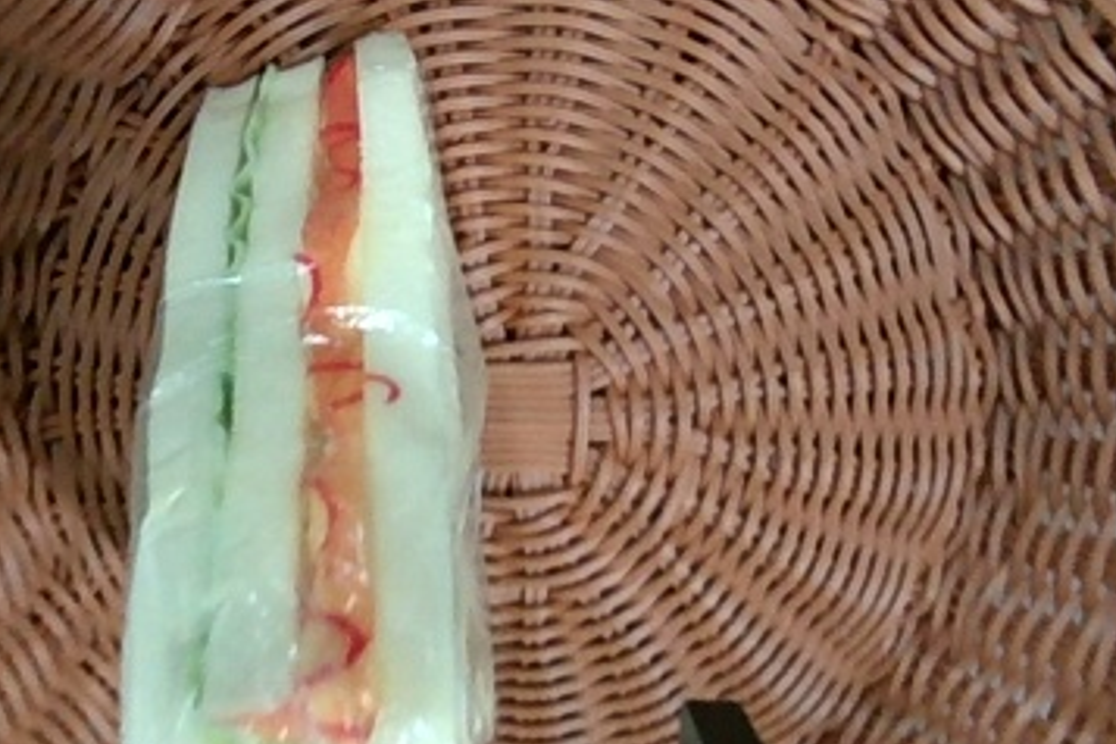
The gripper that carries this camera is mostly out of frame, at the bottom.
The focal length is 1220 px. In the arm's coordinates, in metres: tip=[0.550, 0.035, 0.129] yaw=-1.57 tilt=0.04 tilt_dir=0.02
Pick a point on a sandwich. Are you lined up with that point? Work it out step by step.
Sandwich: pixel (304, 470)
Spot straight below the gripper: (331, 714)
Error right in the picture ≈ -0.005 m
Error up in the picture ≈ 0.027 m
Picture right, in the arm's axes = (cos(yaw), sin(yaw)) = (cos(-1.57), sin(-1.57)) = (0.001, -1.000)
Picture up, in the arm's axes = (-sin(yaw), cos(yaw)) = (1.000, 0.001)
Move = error right · picture right + error up · picture up = -0.005 · (0.001, -1.000) + 0.027 · (1.000, 0.001) = (0.027, 0.005) m
Goal = tip + move = (0.550, 0.035) + (0.027, 0.005) = (0.577, 0.040) m
Distance to move = √(0.027² + 0.005²) = 0.027 m
Lined up (within 0.02 m)? 0.027 ≥ 0.02, so no
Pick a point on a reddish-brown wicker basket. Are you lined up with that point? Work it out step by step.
Reddish-brown wicker basket: pixel (879, 282)
Spot straight below the gripper: (331, 714)
Error right in the picture ≈ 0.114 m
Error up in the picture ≈ 0.047 m
Picture right, in the arm's axes = (cos(yaw), sin(yaw)) = (cos(-1.57), sin(-1.57)) = (0.001, -1.000)
Picture up, in the arm's axes = (-sin(yaw), cos(yaw)) = (1.000, 0.001)
Move = error right · picture right + error up · picture up = 0.114 · (0.001, -1.000) + 0.047 · (1.000, 0.001) = (0.047, -0.114) m
Goal = tip + move = (0.550, 0.035) + (0.047, -0.114) = (0.597, -0.079) m
Distance to move = √(0.047² + (-0.114)²) = 0.123 m
Lined up (within 0.02 m)? 0.123 ≥ 0.02, so no
